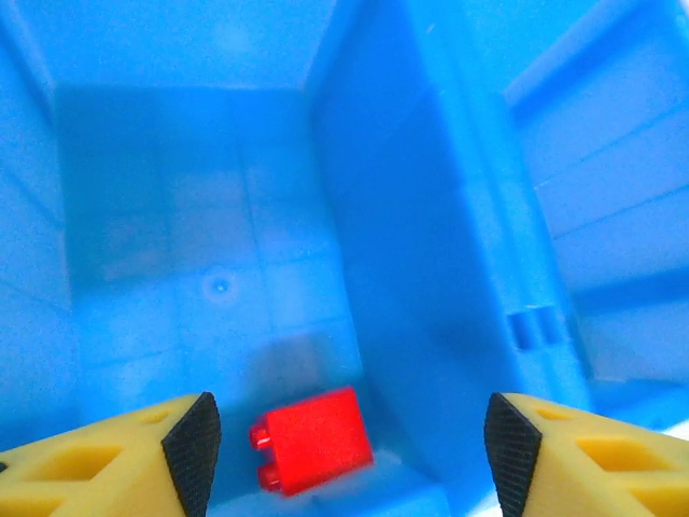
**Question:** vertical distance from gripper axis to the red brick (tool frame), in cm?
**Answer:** down by 6.7

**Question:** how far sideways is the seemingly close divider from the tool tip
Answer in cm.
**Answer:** right by 1.9

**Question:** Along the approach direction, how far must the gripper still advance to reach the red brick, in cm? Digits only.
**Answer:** 5.1

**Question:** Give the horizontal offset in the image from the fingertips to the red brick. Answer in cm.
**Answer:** left by 1.5

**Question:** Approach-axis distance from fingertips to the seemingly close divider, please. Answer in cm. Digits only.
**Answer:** 8.3

